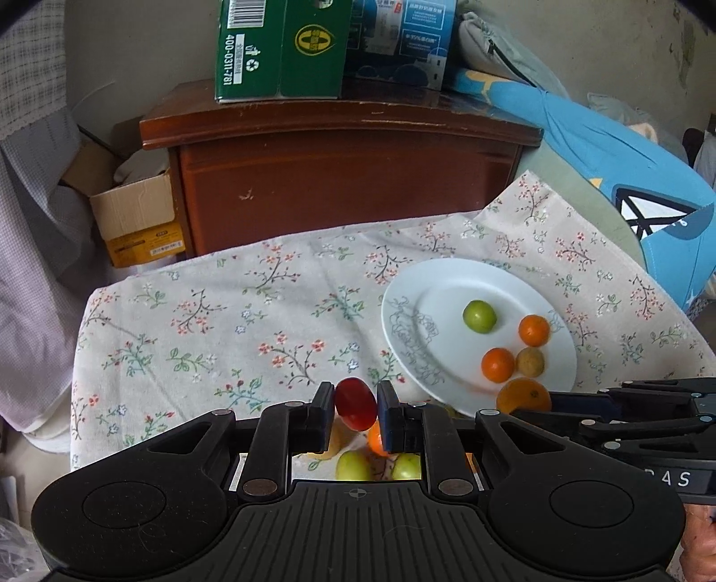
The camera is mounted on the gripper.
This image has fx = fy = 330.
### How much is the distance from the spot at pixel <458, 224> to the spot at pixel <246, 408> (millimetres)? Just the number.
353

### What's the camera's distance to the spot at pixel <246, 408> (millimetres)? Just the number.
231

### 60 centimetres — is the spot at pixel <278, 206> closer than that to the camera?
Yes.

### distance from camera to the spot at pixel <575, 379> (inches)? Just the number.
10.9

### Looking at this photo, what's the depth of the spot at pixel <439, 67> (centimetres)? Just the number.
44.3

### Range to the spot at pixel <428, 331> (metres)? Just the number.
0.300

